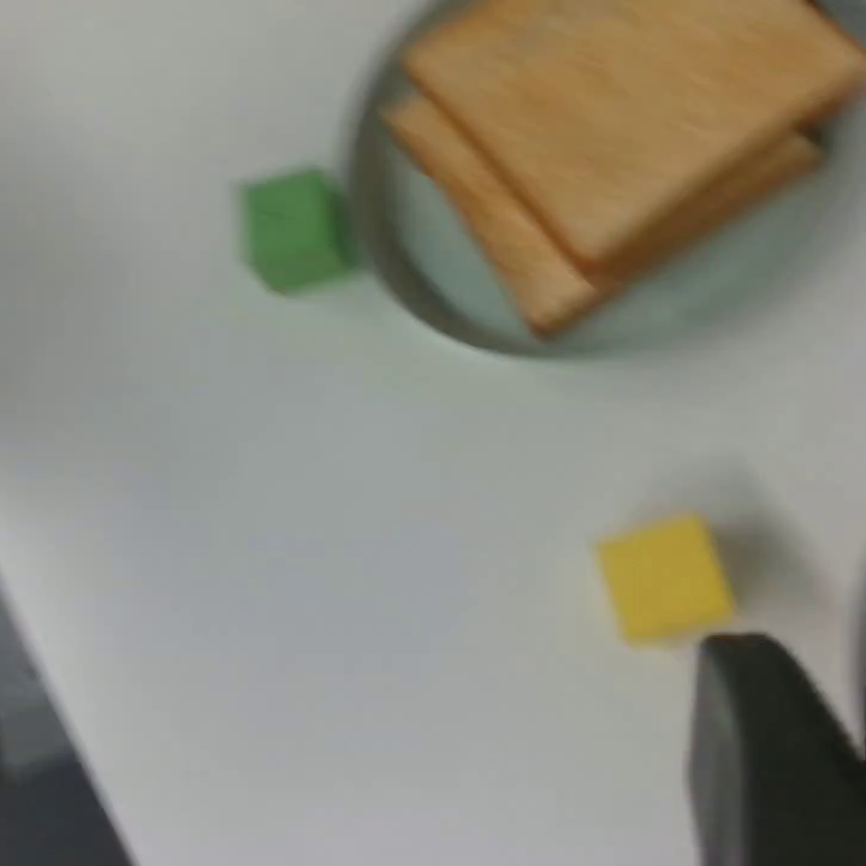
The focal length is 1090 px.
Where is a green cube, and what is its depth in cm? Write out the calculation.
Position in the image: (296, 236)
Opposite edges: (280, 176), (307, 287)
Apparent span = sqrt((307 - 280)^2 + (287 - 176)^2) = 114 px
Real span ≈ 4.4 cm
Distance from the camera = focal length * real span / apparent span = 1090 * 4.4 / 114 = 42.1 cm
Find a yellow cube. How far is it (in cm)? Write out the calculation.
Position in the image: (670, 593)
Opposite edges: (611, 596), (720, 562)
Apparent span = sqrt((720 - 611)^2 + (596 - 562)^2) = 114 px
Real span ≈ 3.5 cm
Distance from the camera = focal length * real span / apparent span = 1090 * 3.5 / 114 = 33.5 cm
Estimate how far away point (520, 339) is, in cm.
40.6
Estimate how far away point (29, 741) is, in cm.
60.3
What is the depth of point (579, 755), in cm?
36.6
